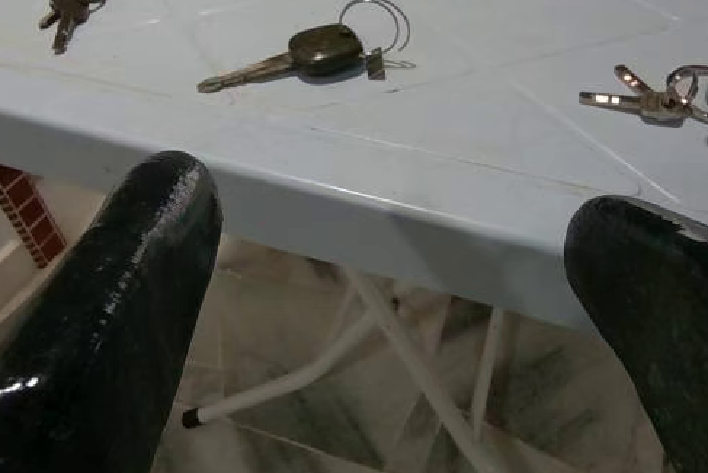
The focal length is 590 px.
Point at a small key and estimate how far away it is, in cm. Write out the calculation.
Pixel: (320, 51)
Edges: (215, 75), (360, 43)
Apparent span = √((360 - 215)² + (75 - 43)²) = 148 px
Real span ≈ 6.9 cm
Distance from the camera = focal length · real span / apparent span = 590 · 6.9 / 148 = 27.5 cm
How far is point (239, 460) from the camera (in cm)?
85.9
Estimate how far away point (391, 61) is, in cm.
28.0
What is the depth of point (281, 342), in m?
0.975
